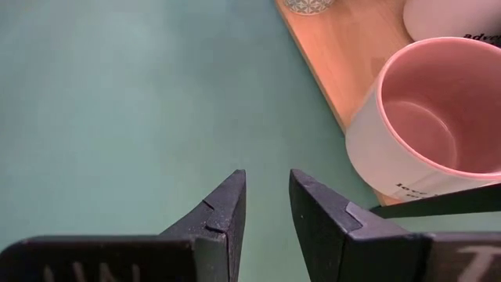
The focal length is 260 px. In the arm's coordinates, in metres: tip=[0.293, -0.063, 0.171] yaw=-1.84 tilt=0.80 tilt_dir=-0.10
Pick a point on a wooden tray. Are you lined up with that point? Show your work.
Wooden tray: pixel (344, 55)
Where the gripper would land if lowered straight down: (287, 227)
Error right in the image ~ 0.076 m
Error up in the image ~ 0.178 m
Image right, in the arm's axes = (cos(yaw), sin(yaw)) = (cos(-1.84), sin(-1.84)) = (-0.266, -0.964)
Image up, in the arm's axes = (-sin(yaw), cos(yaw)) = (0.964, -0.266)
Move = error right * image right + error up * image up = 0.076 * (-0.266, -0.964) + 0.178 * (0.964, -0.266) = (0.151, -0.121) m
Target = tip + move = (0.293, -0.063) + (0.151, -0.121) = (0.444, -0.184) m
Length of the move = sqrt(0.151**2 + (-0.121)**2) = 0.193 m
Lined up (within 0.02 m)? 0.193 >= 0.02, so no
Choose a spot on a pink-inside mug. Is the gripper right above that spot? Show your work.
Pink-inside mug: pixel (438, 117)
Where the gripper would land if lowered straight down: (287, 227)
Error right in the image ~ 0.142 m
Error up in the image ~ 0.084 m
Image right, in the arm's axes = (cos(yaw), sin(yaw)) = (cos(-1.84), sin(-1.84)) = (-0.266, -0.964)
Image up, in the arm's axes = (-sin(yaw), cos(yaw)) = (0.964, -0.266)
Move = error right * image right + error up * image up = 0.142 * (-0.266, -0.964) + 0.084 * (0.964, -0.266) = (0.043, -0.159) m
Target = tip + move = (0.293, -0.063) + (0.043, -0.159) = (0.336, -0.222) m
Length of the move = sqrt(0.043**2 + (-0.159)**2) = 0.165 m
Lined up (within 0.02 m)? 0.165 >= 0.02, so no
